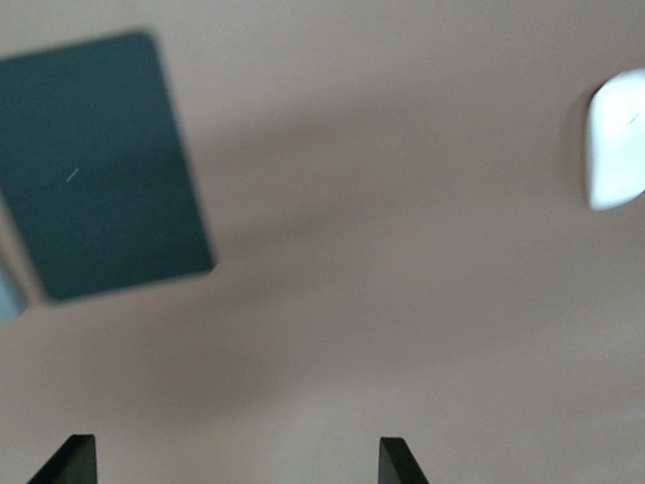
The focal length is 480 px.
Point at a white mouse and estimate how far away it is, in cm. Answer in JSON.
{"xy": [624, 124], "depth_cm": 41.0}
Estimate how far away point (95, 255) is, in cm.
42.9
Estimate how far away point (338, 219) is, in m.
0.44
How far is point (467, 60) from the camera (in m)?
0.39
